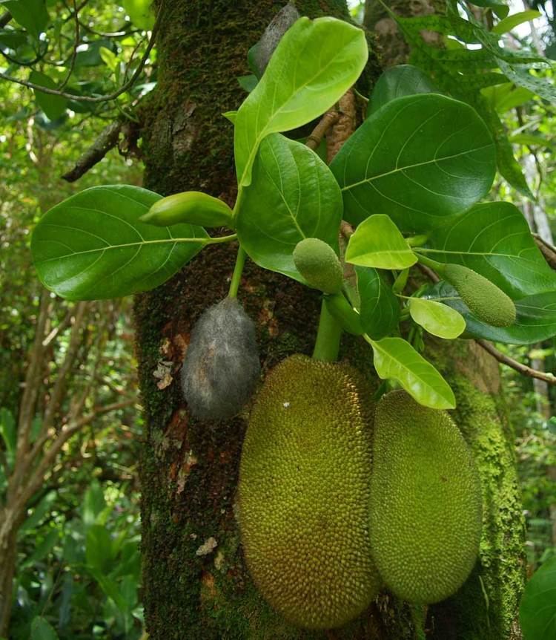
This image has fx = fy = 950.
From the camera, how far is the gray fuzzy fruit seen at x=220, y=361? 77.1 cm
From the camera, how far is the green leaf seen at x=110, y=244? 79.0 cm
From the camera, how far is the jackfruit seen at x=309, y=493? 77.5 cm
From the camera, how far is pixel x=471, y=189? 76.5 cm
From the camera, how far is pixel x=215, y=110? 104.3 cm
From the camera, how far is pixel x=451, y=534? 75.6 cm
